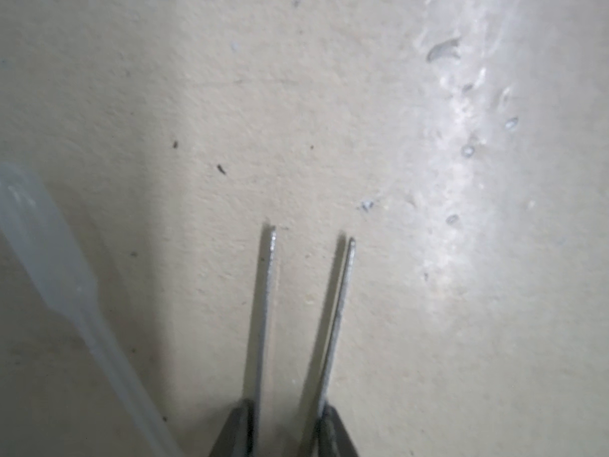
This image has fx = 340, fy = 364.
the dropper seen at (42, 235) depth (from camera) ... 81 mm
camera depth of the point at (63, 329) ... 87 mm
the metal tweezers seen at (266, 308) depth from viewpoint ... 88 mm
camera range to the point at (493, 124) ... 81 mm
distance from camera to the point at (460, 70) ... 78 mm
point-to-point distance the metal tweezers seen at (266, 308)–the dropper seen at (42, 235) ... 59 mm
